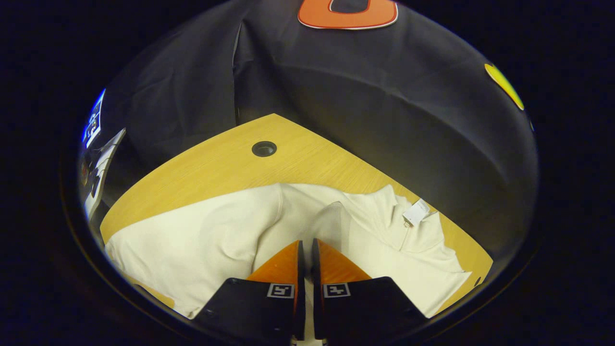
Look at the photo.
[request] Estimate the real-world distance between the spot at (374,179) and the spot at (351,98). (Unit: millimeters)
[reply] 199 millimeters
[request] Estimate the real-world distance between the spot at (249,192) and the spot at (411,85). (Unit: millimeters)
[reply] 345 millimeters
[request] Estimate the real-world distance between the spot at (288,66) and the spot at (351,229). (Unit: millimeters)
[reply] 438 millimeters
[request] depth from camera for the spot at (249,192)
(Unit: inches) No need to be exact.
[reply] 9 inches
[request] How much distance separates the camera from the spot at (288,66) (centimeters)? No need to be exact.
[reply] 30 centimeters
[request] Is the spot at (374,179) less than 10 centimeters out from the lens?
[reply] No
